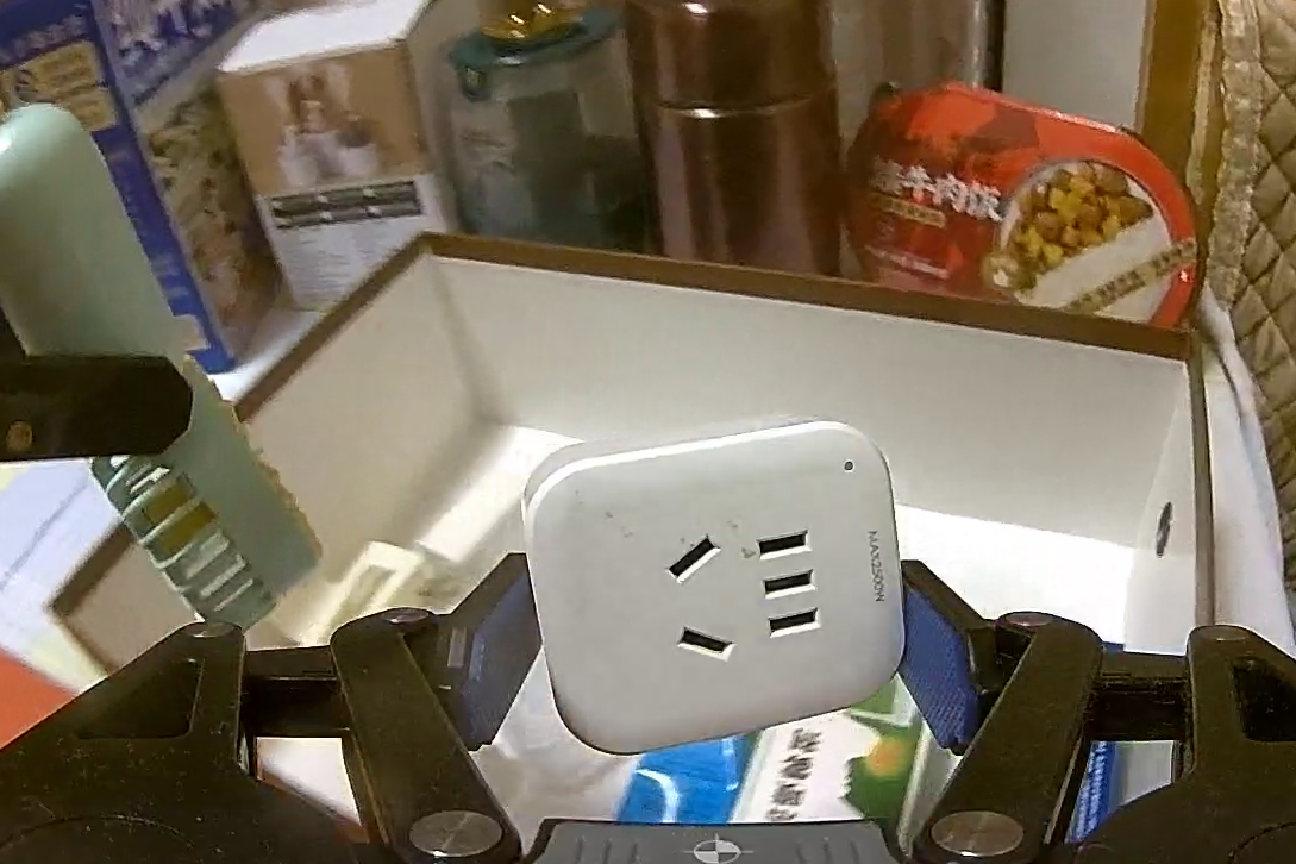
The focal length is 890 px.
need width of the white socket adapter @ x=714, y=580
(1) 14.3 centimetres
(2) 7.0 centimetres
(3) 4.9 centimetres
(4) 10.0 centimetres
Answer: 3
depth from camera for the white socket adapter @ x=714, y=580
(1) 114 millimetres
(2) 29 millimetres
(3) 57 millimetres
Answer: 1
